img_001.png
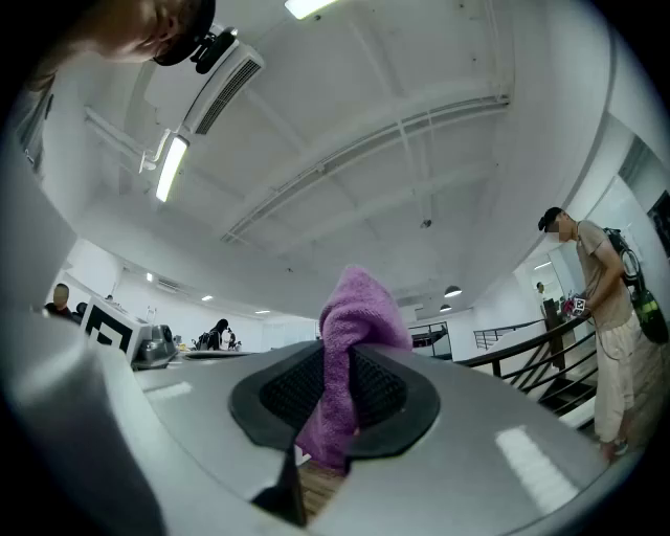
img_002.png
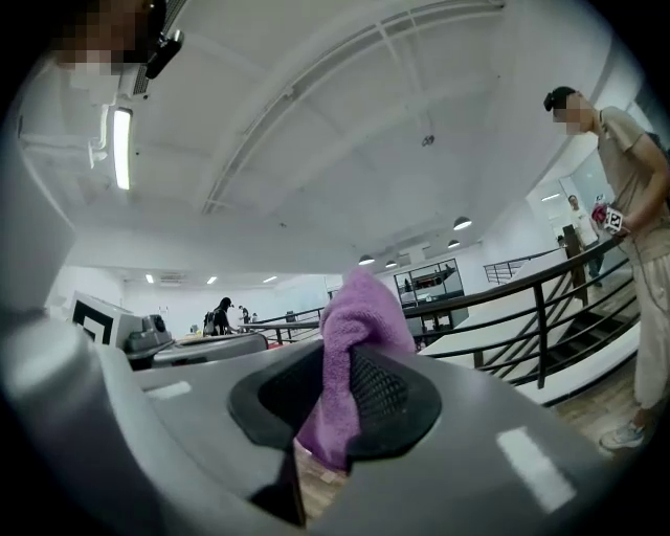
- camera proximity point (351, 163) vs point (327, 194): Point (351, 163)
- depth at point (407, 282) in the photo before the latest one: 5.87 m
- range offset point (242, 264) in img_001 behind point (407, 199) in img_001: 0.90 m
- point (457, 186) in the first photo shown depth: 2.34 m
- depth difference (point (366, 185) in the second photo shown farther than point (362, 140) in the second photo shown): 1.36 m
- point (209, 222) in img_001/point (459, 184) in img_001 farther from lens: Point (209, 222) in img_001
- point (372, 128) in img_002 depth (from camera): 1.89 m
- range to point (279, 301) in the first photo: 4.07 m
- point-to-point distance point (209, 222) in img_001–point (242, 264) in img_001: 1.21 m
